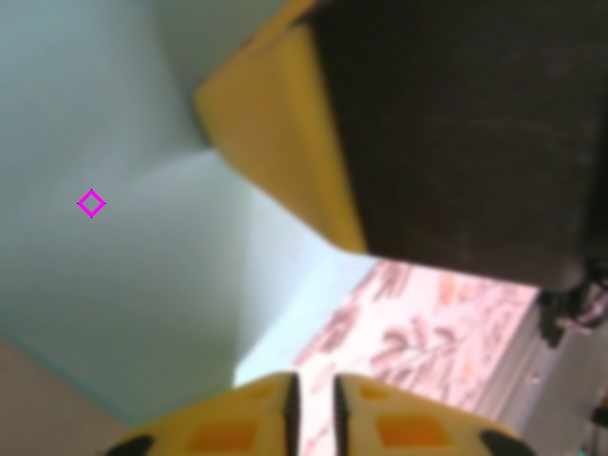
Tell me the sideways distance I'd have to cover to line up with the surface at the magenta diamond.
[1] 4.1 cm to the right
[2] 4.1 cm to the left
[2] 4.1 cm to the left
